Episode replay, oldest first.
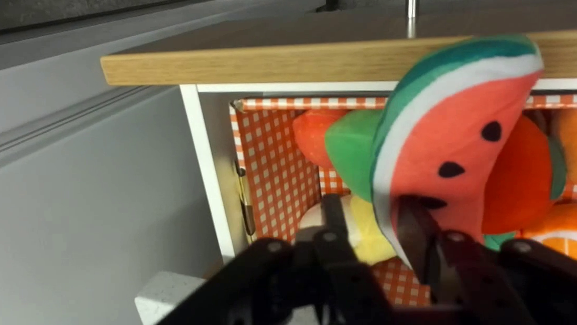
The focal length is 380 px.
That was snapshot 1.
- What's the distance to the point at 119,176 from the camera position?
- 35.4 cm
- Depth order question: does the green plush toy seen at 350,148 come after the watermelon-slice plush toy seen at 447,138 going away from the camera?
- Yep
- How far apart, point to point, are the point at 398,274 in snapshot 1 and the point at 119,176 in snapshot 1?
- 26.0 cm
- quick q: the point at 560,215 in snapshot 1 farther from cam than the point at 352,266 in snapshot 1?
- Yep
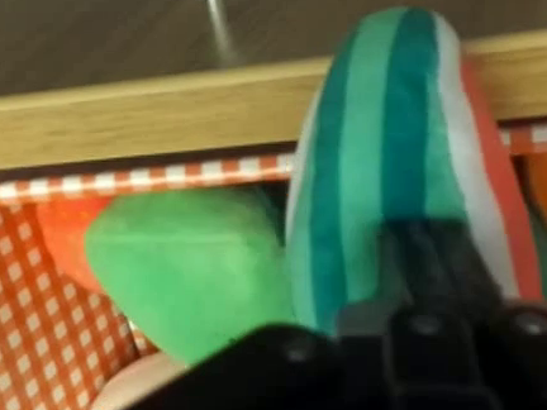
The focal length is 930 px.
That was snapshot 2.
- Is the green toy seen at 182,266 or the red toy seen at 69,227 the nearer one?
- The green toy
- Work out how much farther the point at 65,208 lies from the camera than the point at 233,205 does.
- 5.4 cm
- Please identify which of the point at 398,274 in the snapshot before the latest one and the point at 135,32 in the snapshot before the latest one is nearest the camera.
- The point at 398,274 in the snapshot before the latest one
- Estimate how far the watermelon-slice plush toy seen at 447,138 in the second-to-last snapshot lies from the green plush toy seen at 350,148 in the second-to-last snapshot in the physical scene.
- 10.5 cm
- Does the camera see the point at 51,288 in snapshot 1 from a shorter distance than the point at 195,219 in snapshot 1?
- Yep
